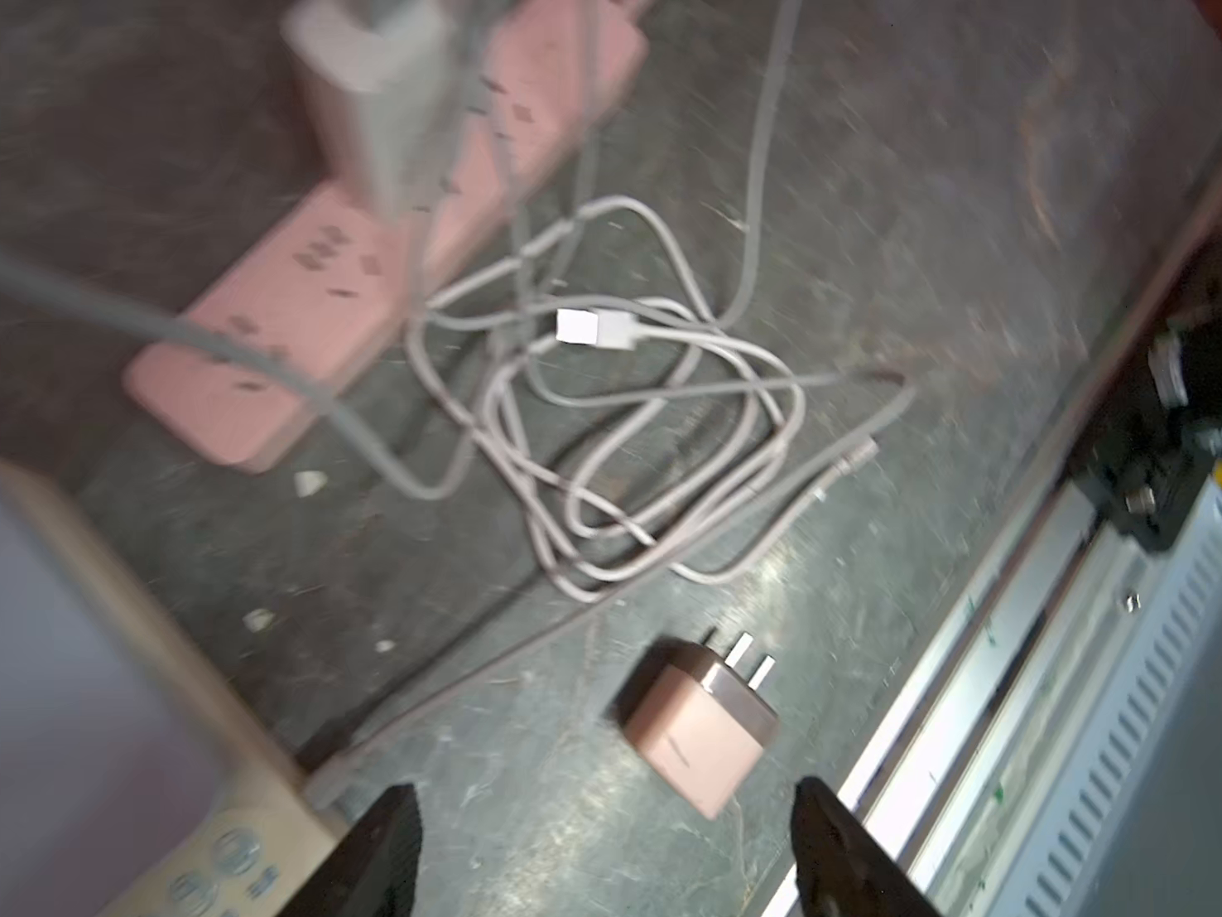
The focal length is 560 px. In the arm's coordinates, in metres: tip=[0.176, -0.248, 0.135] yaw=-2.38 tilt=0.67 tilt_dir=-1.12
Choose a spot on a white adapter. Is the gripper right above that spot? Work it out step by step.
White adapter: pixel (375, 50)
Spot straight below the gripper: (527, 688)
Gap right in the picture ≈ -0.051 m
Gap up in the picture ≈ 0.164 m
Picture right, in the arm's axes = (cos(yaw), sin(yaw)) = (cos(-2.38), sin(-2.38)) = (-0.724, -0.690)
Picture up, in the arm's axes = (-sin(yaw), cos(yaw)) = (0.690, -0.724)
Move = gap right × picture right + gap up × picture up = -0.051 × (-0.724, -0.690) + 0.164 × (0.690, -0.724) = (0.150, -0.084) m
Target = tip + move = (0.176, -0.248) + (0.150, -0.084) = (0.326, -0.332) m
Length of the move = √(0.150² + (-0.084)²) = 0.172 m
Lined up (within 0.02 m)? 0.172 ≥ 0.02, so no
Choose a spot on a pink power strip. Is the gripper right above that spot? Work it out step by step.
Pink power strip: pixel (309, 298)
Spot straight below the gripper: (527, 688)
Gap right in the picture ≈ -0.079 m
Gap up in the picture ≈ 0.127 m
Picture right, in the arm's axes = (cos(yaw), sin(yaw)) = (cos(-2.38), sin(-2.38)) = (-0.724, -0.690)
Picture up, in the arm's axes = (-sin(yaw), cos(yaw)) = (0.690, -0.724)
Move = gap right × picture right + gap up × picture up = -0.079 × (-0.724, -0.690) + 0.127 × (0.690, -0.724) = (0.145, -0.037) m
Target = tip + move = (0.176, -0.248) + (0.145, -0.037) = (0.321, -0.285) m
Length of the move = √(0.145² + (-0.037)²) = 0.150 m
Lined up (within 0.02 m)? 0.150 ≥ 0.02, so no
